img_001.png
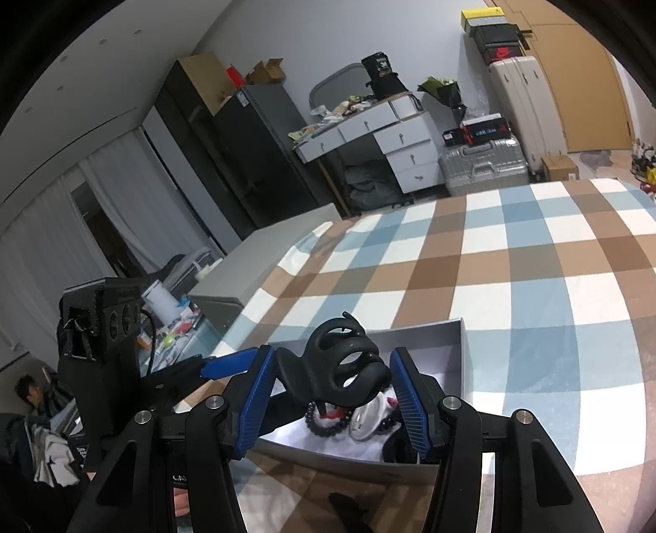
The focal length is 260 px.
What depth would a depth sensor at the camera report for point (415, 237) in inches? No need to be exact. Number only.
16
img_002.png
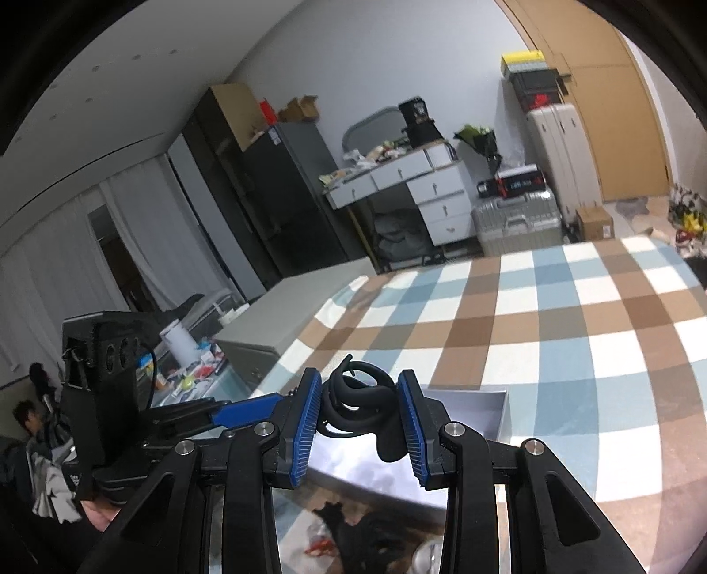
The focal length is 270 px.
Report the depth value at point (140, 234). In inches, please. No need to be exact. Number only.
93
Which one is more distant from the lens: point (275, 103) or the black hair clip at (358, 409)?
point (275, 103)
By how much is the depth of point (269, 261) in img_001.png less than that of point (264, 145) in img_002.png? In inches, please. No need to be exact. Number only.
50
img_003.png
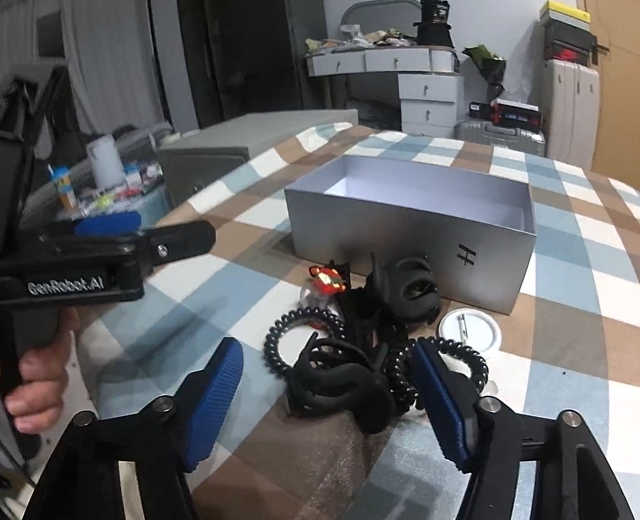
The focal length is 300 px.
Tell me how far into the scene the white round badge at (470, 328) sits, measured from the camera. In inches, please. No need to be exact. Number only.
7
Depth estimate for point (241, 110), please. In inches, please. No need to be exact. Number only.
87
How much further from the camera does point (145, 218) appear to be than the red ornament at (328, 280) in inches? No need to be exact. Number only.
23
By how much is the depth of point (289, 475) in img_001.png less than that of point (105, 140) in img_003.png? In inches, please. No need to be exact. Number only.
29
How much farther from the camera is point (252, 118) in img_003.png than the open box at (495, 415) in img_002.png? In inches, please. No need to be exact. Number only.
24
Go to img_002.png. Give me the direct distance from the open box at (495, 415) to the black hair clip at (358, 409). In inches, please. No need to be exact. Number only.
6
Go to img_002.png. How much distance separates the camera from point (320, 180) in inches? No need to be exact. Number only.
77
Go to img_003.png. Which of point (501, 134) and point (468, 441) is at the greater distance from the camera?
point (501, 134)
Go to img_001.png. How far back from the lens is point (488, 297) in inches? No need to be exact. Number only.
9
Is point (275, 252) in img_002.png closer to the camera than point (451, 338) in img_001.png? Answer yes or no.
no
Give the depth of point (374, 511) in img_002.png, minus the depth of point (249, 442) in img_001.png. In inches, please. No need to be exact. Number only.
4
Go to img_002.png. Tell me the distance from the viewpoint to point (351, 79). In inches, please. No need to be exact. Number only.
64
